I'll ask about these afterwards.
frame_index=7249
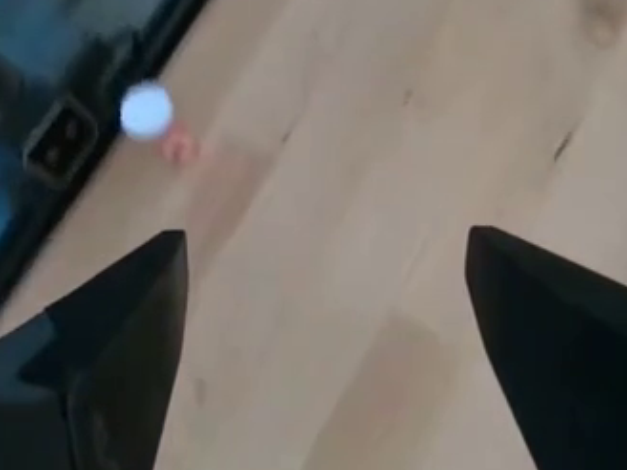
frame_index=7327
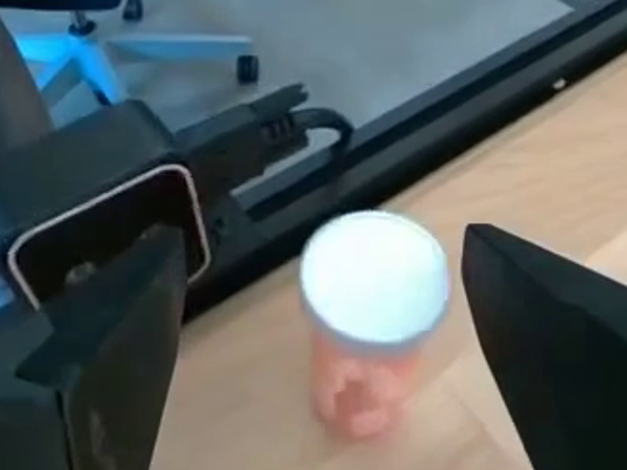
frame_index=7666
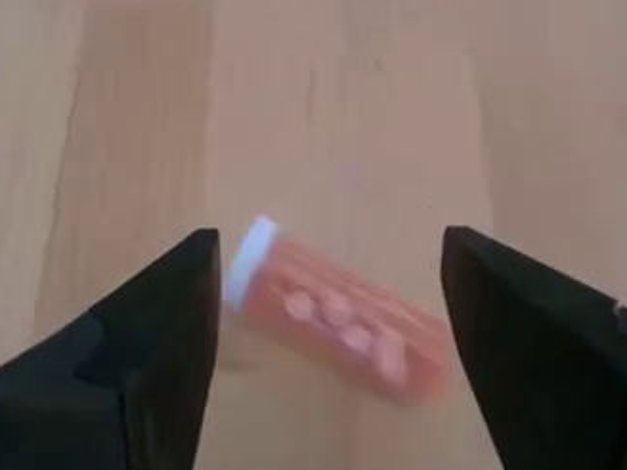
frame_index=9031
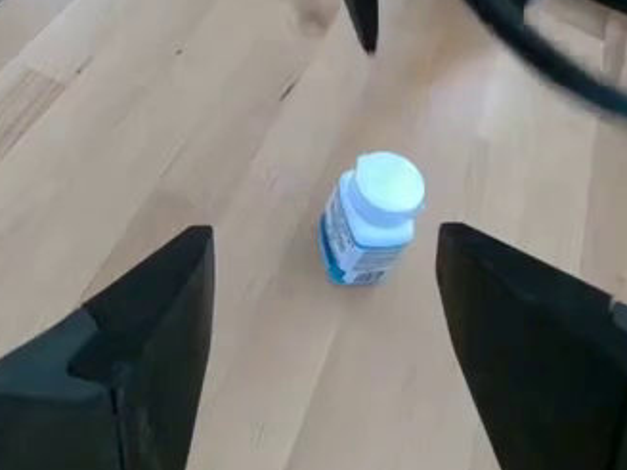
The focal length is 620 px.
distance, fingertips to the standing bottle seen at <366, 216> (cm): 23.4
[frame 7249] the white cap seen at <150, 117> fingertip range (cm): 22.3
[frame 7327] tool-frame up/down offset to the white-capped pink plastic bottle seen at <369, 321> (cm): 0.9 down
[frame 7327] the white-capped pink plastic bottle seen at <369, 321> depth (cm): 10.6
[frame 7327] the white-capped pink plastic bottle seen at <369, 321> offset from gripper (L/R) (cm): 0.6 right
